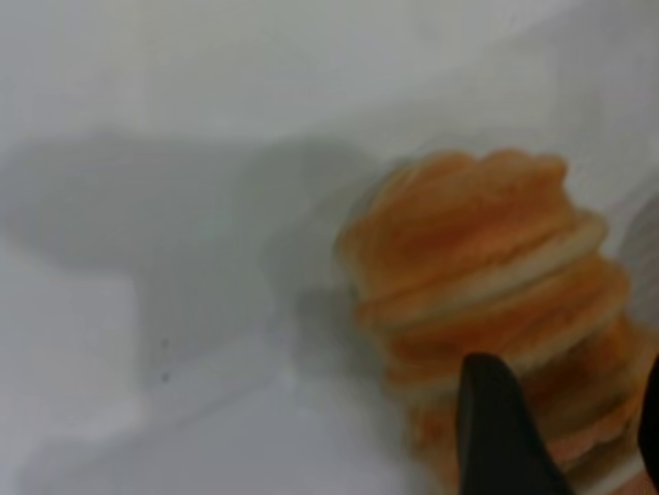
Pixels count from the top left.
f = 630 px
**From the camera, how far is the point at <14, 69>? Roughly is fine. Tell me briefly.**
Its depth is about 17 cm.

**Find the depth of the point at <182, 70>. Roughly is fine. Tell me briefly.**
The point at <182, 70> sits about 18 cm away.

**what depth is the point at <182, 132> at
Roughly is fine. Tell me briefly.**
The depth is 18 cm.

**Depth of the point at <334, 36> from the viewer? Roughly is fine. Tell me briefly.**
19 cm from the camera.

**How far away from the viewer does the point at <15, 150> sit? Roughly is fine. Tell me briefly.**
17 cm from the camera.

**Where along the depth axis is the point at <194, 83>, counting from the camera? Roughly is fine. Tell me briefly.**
Somewhere near 18 cm.

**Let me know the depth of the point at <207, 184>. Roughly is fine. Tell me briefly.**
Depth: 18 cm.

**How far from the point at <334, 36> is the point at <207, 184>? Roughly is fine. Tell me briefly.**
Close to 6 cm.

